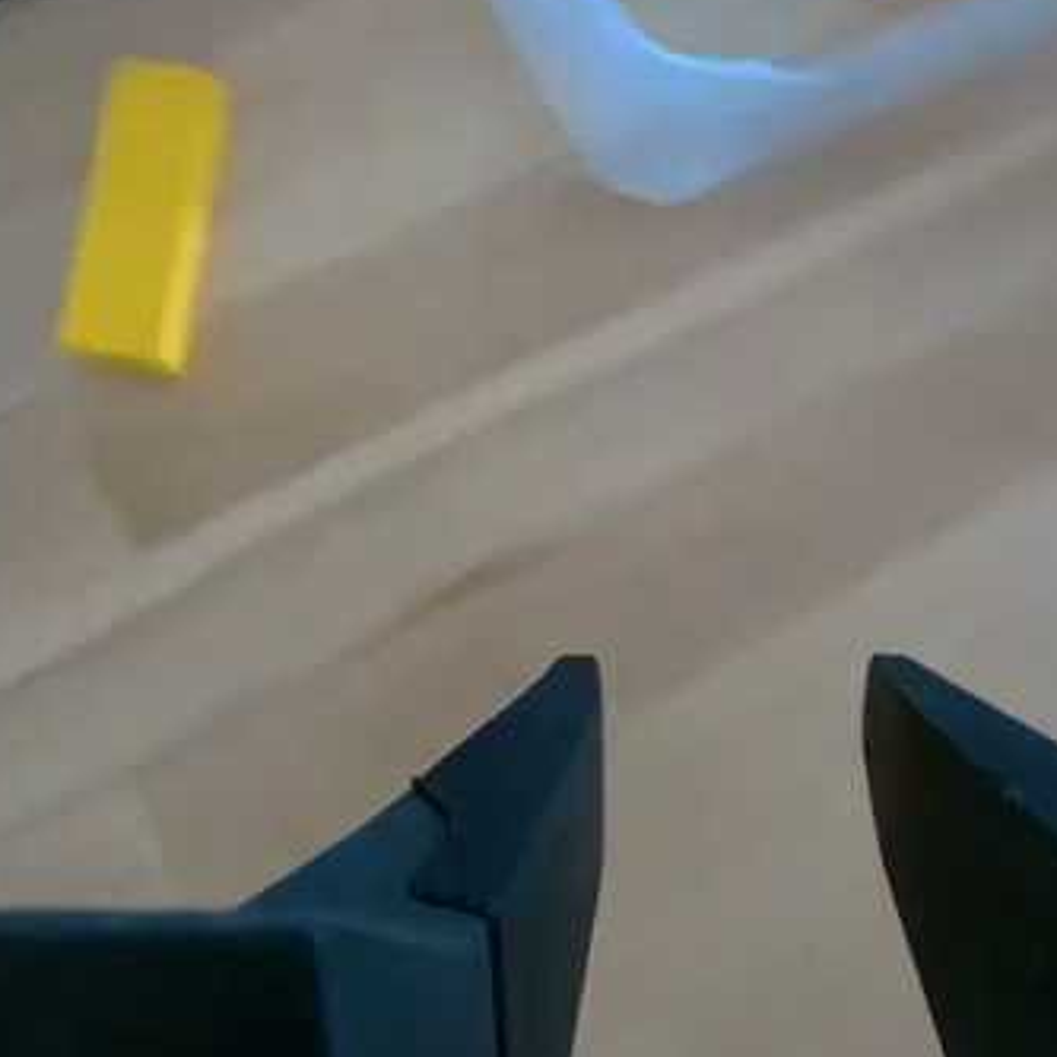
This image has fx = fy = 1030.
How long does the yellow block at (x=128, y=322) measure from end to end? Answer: Approximately 7.5 cm.
